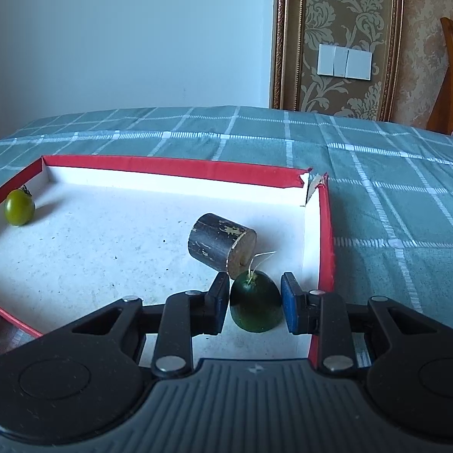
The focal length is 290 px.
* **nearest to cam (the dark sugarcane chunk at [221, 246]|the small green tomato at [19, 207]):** the dark sugarcane chunk
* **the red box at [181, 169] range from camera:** 256 mm
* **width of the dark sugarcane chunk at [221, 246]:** 44 mm
